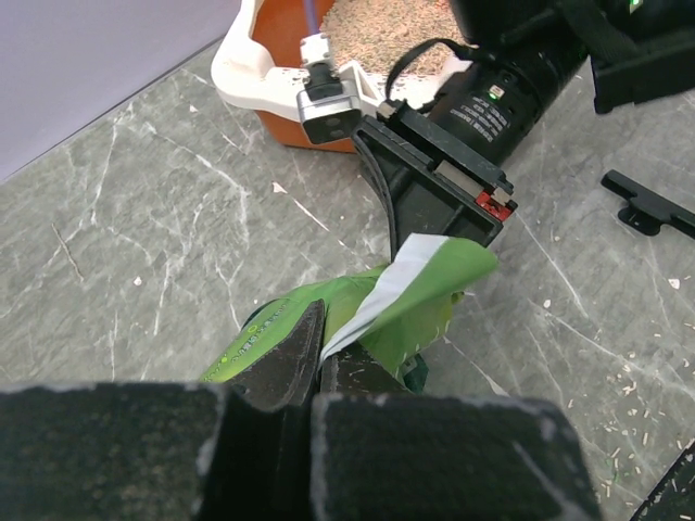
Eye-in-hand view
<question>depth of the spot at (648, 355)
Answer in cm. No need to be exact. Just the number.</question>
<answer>33</answer>
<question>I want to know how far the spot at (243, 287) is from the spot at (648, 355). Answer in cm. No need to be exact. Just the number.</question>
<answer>35</answer>
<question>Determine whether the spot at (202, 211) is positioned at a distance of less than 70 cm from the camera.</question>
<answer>Yes</answer>
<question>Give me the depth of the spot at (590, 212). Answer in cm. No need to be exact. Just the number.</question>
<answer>40</answer>
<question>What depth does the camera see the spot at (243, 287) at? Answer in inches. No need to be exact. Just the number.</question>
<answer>17</answer>
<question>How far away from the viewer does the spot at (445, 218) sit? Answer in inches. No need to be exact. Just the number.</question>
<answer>10</answer>
